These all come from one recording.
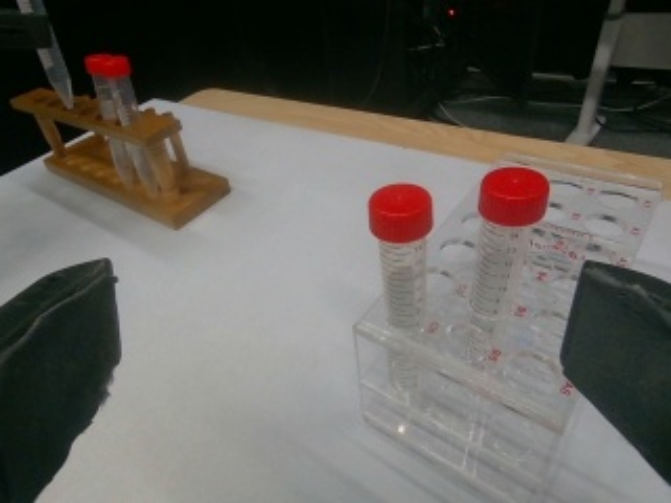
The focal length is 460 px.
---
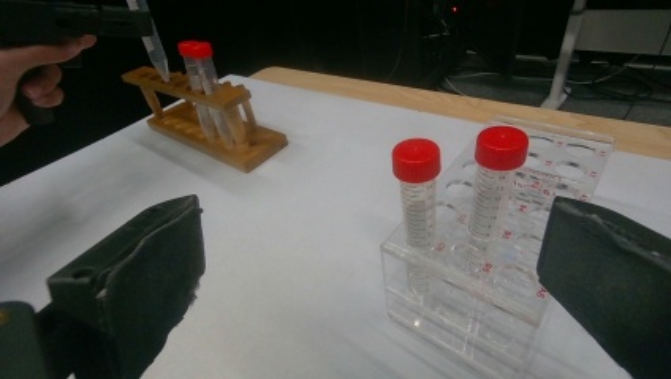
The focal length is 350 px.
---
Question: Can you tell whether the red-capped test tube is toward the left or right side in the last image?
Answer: right

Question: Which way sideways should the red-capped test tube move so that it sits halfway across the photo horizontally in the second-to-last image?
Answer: left

